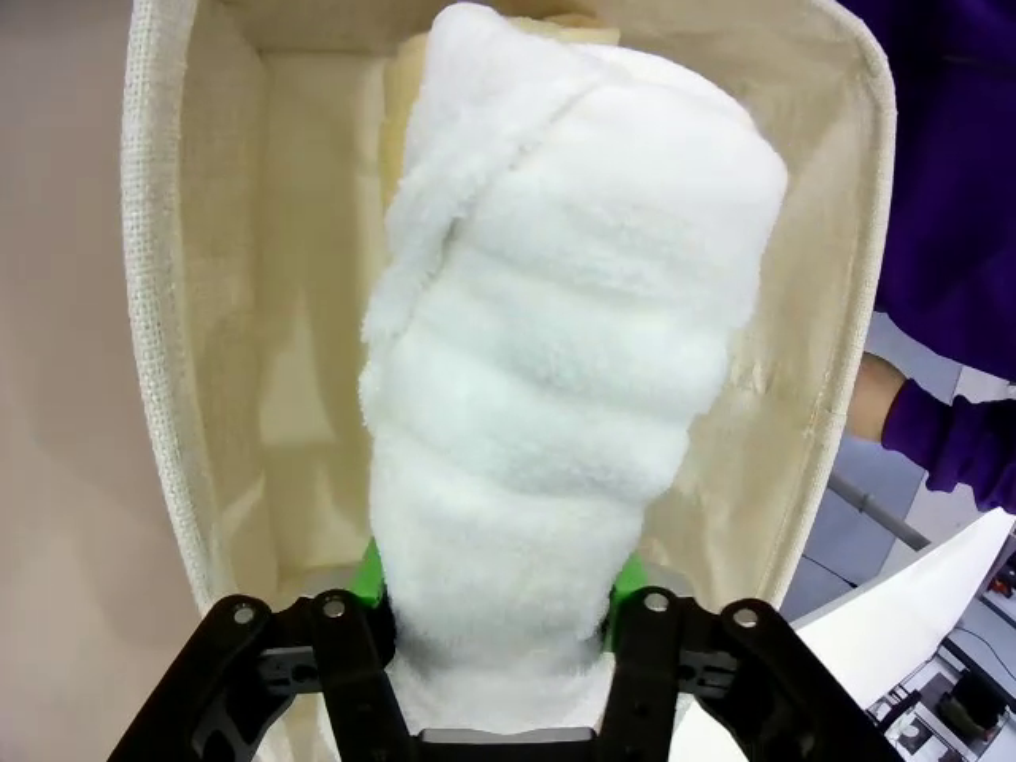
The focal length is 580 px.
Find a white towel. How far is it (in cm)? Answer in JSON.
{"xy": [591, 194], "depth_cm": 8.5}
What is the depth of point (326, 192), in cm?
20.7
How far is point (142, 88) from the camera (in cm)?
7.8
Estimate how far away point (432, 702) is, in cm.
12.1
